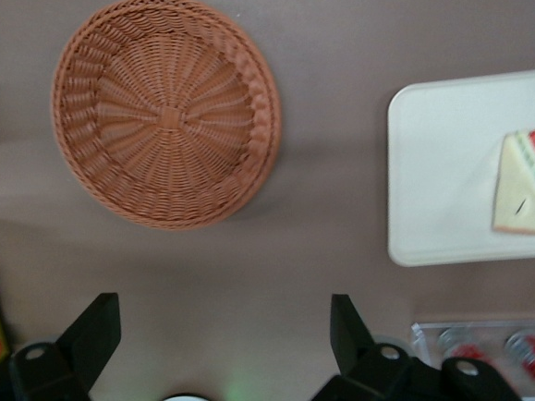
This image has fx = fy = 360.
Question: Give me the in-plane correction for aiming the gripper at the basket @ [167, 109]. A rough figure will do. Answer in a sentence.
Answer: The gripper is lined up with the basket @ [167, 109] once it moves 4 inches to the left and 4 inches up.

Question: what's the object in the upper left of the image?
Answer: It's a round brown woven basket.

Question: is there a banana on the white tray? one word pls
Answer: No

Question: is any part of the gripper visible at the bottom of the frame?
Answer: Yes, two black gripper fingers are visible there.

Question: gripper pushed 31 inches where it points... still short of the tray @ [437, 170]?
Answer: no

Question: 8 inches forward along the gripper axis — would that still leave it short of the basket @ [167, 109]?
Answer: yes

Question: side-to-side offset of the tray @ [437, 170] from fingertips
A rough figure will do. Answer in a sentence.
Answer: To be in line with the tray @ [437, 170], the fingertips should slide 11 inches to the right.

